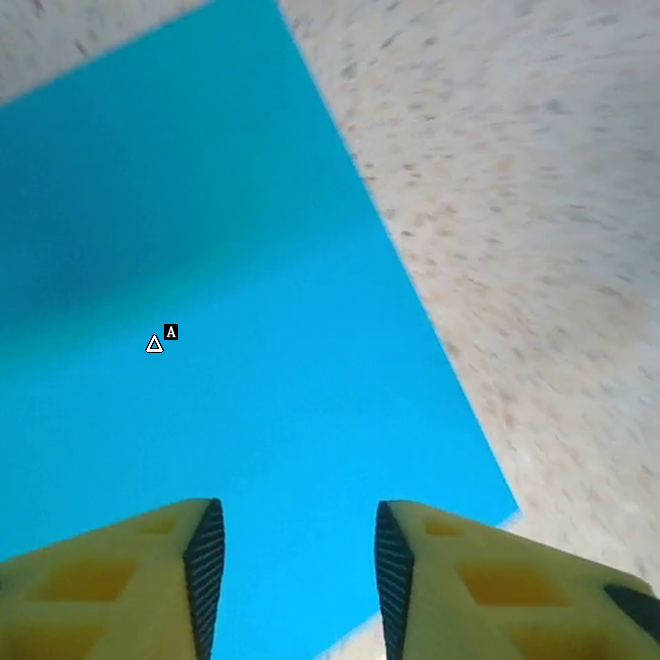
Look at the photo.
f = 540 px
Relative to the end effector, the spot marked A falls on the left.
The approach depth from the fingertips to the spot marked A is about sixty-six millimetres.
